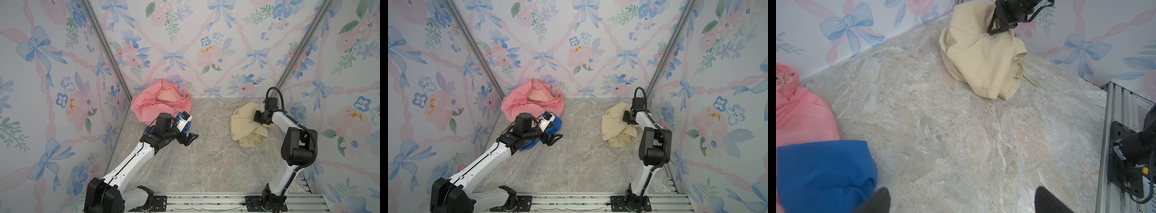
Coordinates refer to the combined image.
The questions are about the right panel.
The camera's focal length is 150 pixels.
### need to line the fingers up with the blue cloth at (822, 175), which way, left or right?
left

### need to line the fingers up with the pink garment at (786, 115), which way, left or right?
left

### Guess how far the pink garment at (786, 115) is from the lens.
300 mm

